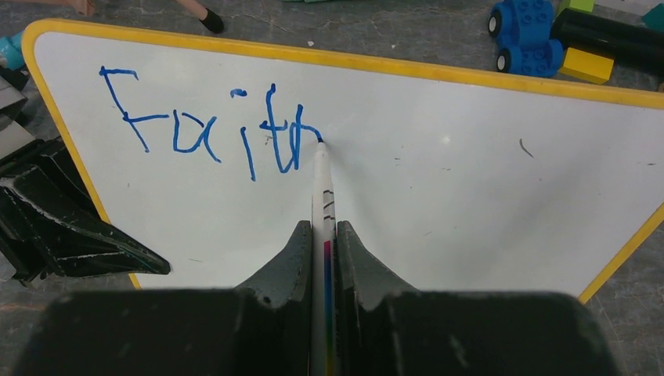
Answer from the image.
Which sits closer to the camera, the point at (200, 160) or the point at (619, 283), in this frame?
the point at (200, 160)
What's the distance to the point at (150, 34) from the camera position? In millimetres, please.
163mm
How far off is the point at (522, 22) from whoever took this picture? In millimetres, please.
352mm
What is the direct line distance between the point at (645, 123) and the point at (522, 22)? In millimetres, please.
258mm
